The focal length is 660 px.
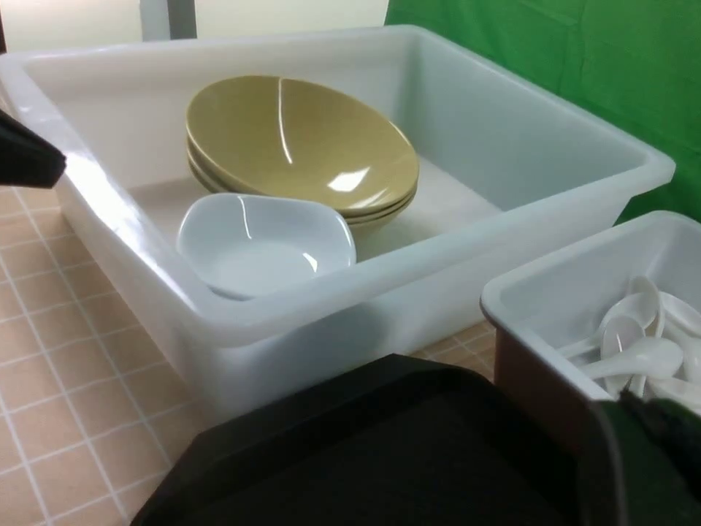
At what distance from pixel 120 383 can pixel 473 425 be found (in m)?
0.278

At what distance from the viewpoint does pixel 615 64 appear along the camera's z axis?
0.702 metres

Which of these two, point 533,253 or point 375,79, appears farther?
point 375,79

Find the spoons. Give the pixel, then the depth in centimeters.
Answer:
[670, 358], 58.7 centimeters

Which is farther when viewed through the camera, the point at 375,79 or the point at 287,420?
the point at 375,79

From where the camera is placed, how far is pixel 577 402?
484 millimetres

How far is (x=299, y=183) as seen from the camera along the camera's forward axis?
701 millimetres

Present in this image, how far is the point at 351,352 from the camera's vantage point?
516mm

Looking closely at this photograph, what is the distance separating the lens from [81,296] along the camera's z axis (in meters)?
0.591

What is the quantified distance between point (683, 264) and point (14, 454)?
0.614 m

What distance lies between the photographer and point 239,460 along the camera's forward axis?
45.1 centimetres

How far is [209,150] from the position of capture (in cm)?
66.2

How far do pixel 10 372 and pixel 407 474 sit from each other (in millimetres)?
307

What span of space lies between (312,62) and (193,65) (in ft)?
0.518

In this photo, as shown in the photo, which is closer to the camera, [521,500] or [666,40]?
[521,500]

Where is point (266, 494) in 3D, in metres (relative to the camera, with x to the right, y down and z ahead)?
(-0.058, 0.159, 0.458)

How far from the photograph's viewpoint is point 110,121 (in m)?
0.707

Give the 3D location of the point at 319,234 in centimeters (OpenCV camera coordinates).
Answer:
(-2.4, -2.3, 52.1)
